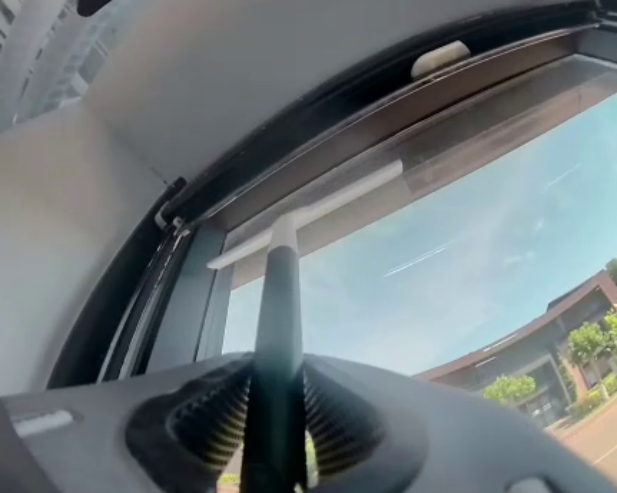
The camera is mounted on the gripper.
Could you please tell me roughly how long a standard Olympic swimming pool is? An Olympic swimming pool is 50 metres long.
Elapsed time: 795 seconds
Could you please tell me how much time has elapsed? 795 seconds
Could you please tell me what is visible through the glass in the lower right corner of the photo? A building and green trees
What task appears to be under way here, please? It looks like a window is being cleaned with a squeegee.
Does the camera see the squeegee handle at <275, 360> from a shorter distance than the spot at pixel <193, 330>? Yes.
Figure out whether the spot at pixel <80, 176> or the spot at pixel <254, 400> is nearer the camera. The spot at pixel <254, 400>.
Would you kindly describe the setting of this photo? It is indoors beside a dark-framed window, with bright daylight outside.
